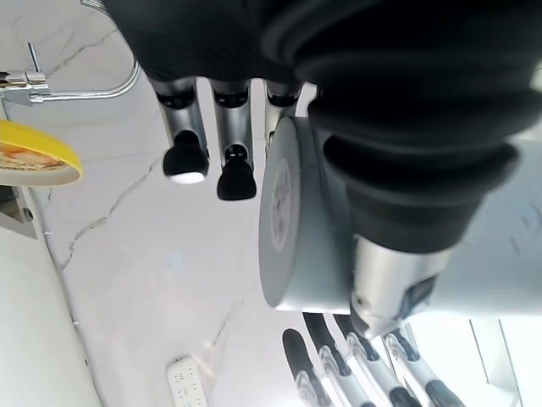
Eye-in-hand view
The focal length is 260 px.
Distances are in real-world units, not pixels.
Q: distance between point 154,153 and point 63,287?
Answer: 38.6 centimeters
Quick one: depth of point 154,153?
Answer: 73.0 centimeters
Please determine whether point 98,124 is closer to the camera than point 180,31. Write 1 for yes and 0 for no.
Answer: 0
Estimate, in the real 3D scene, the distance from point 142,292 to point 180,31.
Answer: 71.6 centimeters
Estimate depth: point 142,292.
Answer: 66.7 centimeters
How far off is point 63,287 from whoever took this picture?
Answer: 59.0 centimeters
